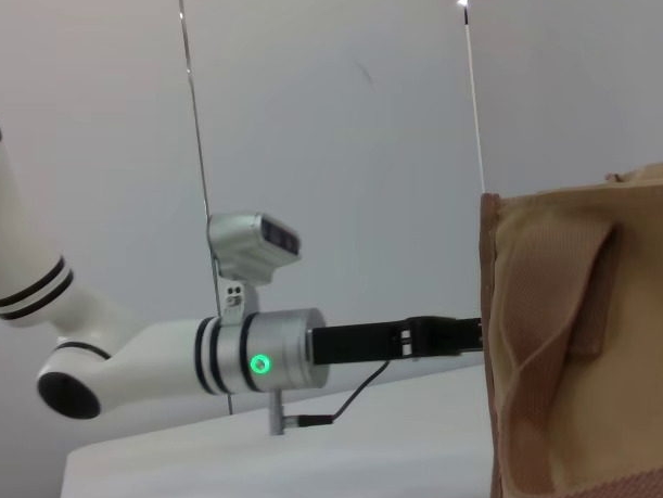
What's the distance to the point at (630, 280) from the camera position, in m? 0.297
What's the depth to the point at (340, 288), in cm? 89.3
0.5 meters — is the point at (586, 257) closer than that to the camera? Yes
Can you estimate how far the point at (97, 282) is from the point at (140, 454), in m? 0.209
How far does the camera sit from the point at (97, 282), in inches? 31.6
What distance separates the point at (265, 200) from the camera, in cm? 86.0
